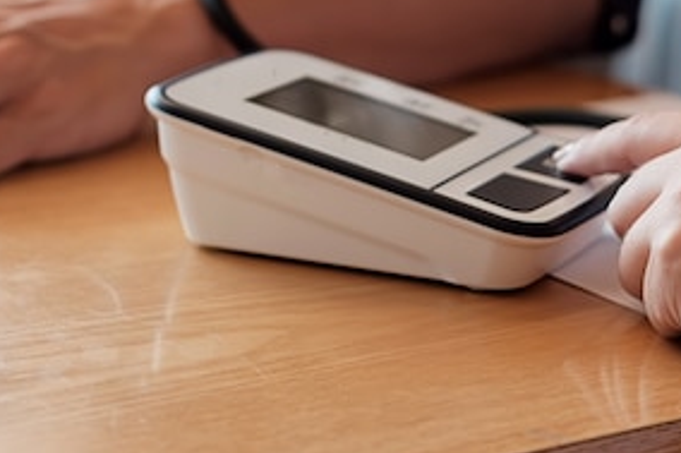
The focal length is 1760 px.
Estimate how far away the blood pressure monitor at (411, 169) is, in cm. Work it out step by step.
Opposite edges: (148, 110), (620, 185)
Actual size ≈ 16.6 cm
Apparent size = √((620 - 148)² + (185 - 110)²) = 478 px
Distance = focal length × actual size / apparent size = 1760 × 16.6 / 478 = 61.1 cm
